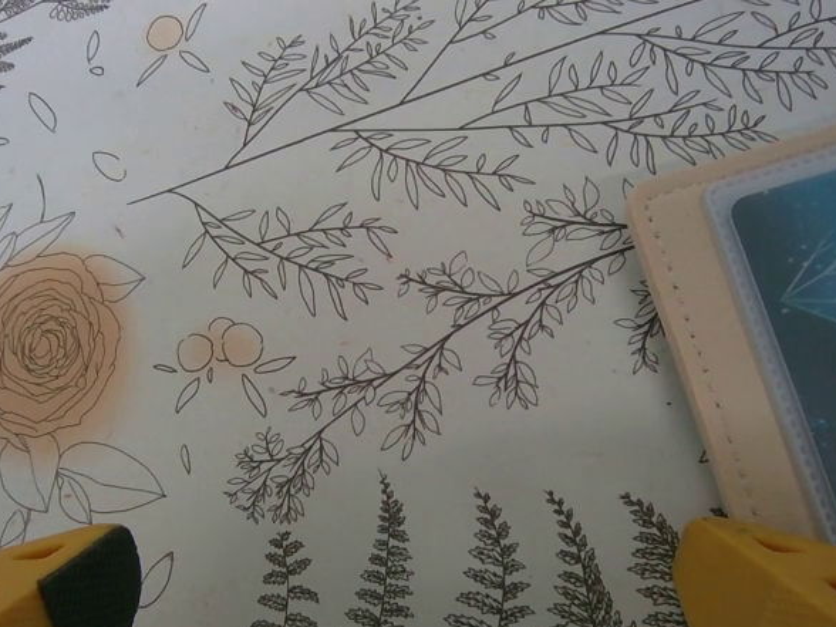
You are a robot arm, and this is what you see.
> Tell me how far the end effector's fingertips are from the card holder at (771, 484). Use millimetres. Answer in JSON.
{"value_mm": 61}
